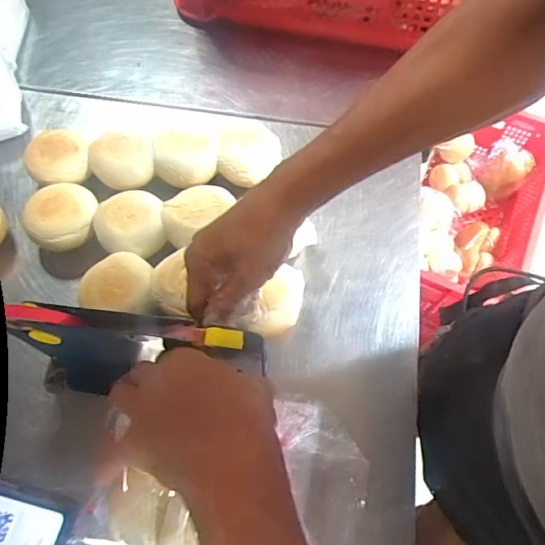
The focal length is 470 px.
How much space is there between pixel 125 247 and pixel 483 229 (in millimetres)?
884

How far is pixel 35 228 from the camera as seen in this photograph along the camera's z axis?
0.486 m

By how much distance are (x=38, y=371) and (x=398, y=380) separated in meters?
0.363

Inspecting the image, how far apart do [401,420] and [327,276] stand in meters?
0.168

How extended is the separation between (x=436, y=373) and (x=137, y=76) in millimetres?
526

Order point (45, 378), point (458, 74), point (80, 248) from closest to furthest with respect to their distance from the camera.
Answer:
1. point (458, 74)
2. point (45, 378)
3. point (80, 248)

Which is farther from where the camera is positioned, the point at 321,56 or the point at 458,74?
the point at 321,56

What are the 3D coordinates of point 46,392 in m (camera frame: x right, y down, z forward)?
(-0.223, 0.118, 0.462)

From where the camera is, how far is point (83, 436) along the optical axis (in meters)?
0.452

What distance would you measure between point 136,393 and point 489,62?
311 mm

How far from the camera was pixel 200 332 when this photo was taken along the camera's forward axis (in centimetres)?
34.9

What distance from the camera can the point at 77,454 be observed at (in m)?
0.445

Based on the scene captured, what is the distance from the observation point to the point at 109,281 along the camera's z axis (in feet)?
1.519

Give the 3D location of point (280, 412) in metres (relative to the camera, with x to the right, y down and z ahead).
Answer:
(0.007, 0.128, 0.429)

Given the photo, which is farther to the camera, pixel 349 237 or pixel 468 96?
pixel 349 237

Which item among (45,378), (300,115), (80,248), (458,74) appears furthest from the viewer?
(300,115)

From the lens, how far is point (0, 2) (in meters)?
0.640

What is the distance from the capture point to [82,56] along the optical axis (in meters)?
0.643

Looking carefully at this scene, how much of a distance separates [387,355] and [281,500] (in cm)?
28.8

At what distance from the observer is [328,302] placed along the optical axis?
1.680 ft

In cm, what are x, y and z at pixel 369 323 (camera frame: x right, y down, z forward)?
(10.5, 5.5, 50.4)

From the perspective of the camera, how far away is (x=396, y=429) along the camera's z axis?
1.535ft

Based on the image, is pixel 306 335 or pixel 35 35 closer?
pixel 306 335
